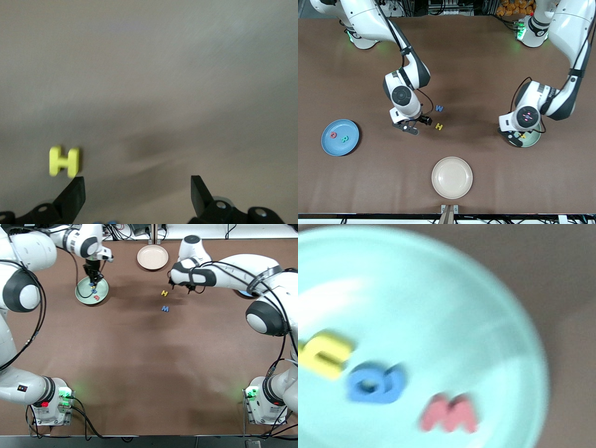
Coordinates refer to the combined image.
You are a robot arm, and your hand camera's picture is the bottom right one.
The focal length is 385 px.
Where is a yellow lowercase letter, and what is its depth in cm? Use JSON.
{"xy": [322, 353], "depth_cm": 22.1}
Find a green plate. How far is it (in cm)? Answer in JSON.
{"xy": [385, 287], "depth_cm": 20.3}
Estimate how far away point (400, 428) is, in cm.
24.7
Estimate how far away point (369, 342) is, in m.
0.220
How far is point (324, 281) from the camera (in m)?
0.203
